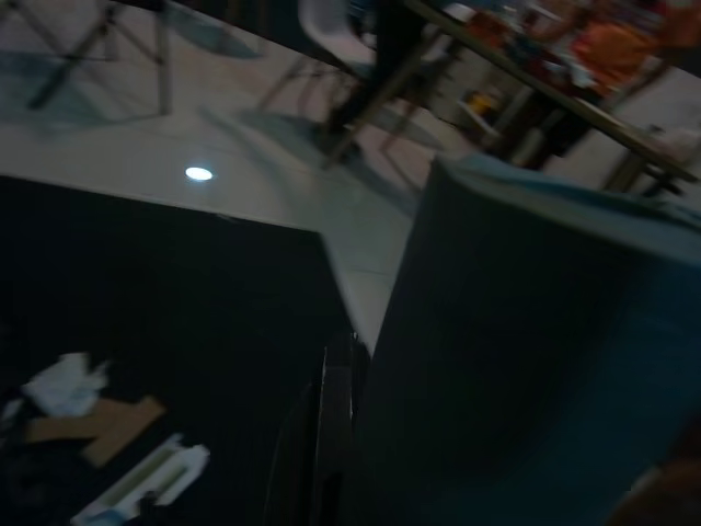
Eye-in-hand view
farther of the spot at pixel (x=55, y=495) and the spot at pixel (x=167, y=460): the spot at pixel (x=167, y=460)
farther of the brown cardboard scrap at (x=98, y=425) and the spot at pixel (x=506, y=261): the brown cardboard scrap at (x=98, y=425)
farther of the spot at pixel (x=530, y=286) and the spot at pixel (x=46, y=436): the spot at pixel (x=46, y=436)
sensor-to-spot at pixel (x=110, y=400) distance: 77.6 cm
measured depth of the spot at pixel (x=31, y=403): 71.5 cm
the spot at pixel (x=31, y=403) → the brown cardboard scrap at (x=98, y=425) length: 10.7 cm
